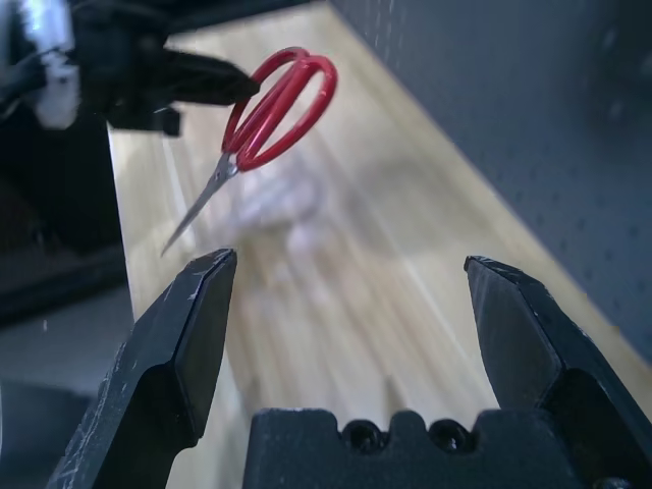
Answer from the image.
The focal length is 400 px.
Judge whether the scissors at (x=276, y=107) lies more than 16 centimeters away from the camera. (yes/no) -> Yes.
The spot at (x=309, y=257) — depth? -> 29.7 centimeters.
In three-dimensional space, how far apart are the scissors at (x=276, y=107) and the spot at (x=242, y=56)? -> 23.9 centimeters.
